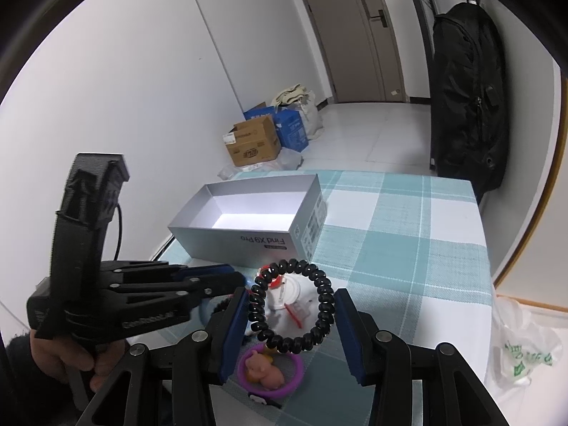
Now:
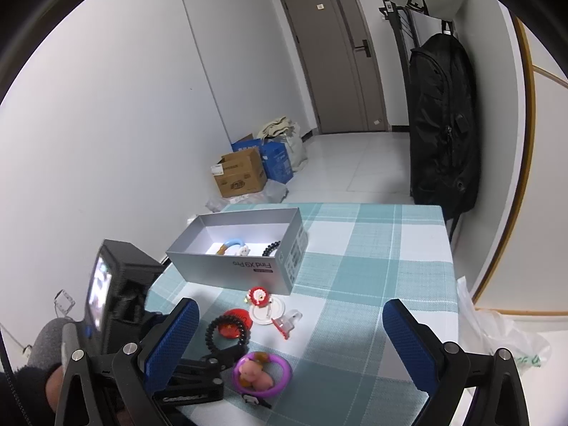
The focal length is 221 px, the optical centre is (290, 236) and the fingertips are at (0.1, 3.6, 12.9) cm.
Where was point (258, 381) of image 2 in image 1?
[267, 378]
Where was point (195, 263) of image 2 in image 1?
[201, 239]
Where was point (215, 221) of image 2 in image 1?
[223, 190]
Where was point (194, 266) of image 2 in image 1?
[200, 241]
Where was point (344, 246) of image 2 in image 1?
[368, 219]
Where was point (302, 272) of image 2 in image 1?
[320, 248]
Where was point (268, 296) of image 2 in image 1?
[282, 275]
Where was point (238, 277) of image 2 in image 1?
[248, 254]
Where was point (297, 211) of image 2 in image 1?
[315, 177]
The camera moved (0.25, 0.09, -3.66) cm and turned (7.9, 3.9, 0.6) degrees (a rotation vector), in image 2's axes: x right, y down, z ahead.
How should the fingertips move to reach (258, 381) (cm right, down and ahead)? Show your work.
In image 1: (267, 378)
Lens distortion: significant, but it mostly cancels in the depth
Corrected for the turn = (267, 378) rotated by (-7.9, -3.9, -0.6) degrees = (250, 428)
Disparity in y = 428 - 381 = 47 px
Pixels from centre = 428 - 236 = 192 px
Depth = (focal length · move down - pixels from centre · move ahead) / disparity = (221 · 0.09 - 192 · (-3.66)) / 47 = (19.89 - (-702.72)) / 47 = 722.61 / 47 = 15.4 cm
Right of the camera ≈ -2.7 cm
Down from the camera ≈ 12.2 cm
Offset = (right, down, depth) - fingertips = (-2.7, 12.2, 15.4) - (0.1, 3.6, 12.9) = (-2.8, 8.6, 2.5) cm
Would the fingertips close on that exact spot? no
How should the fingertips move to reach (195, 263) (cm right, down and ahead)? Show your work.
In image 1: (201, 239)
Lens distortion: too large to triangulate
Estimated depth ≈ 27.3 cm
Right of the camera ≈ -12.7 cm
Down from the camera ≈ 3.7 cm
Offset = (right, down, depth) - fingertips = (-12.7, 3.7, 27.3) - (0.1, 3.6, 12.9) = (-12.8, 0.1, 14.4) cm
Would the fingertips close on that exact spot? no
